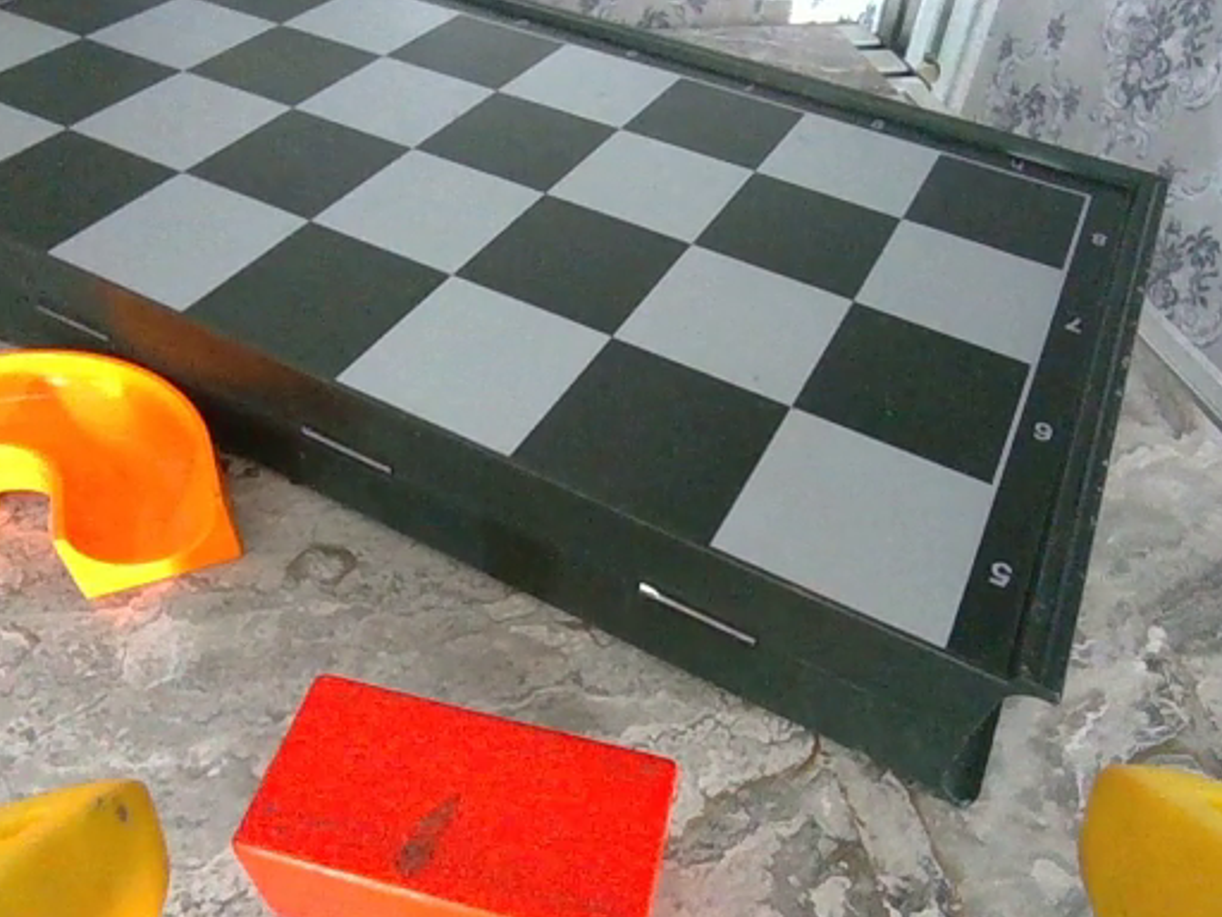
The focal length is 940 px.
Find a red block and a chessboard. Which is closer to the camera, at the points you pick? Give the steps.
Red block: pixel (457, 827), depth ≈ 13.4 cm
Chessboard: pixel (564, 254), depth ≈ 21.3 cm
Compare the depths: 13.4 < 21.3
Closer to the camera: red block
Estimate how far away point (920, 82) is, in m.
0.424
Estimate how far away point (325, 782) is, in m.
0.138
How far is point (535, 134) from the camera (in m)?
0.249
